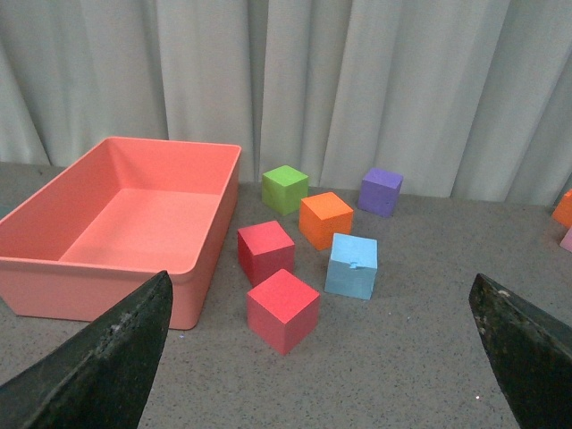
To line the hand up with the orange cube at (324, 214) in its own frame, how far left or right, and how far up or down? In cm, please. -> Right by 4.9 cm, then down by 19.3 cm.
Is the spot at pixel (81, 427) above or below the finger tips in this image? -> Below.
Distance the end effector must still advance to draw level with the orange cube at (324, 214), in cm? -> 38.6 cm.
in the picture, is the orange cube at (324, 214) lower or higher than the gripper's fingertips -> Higher.
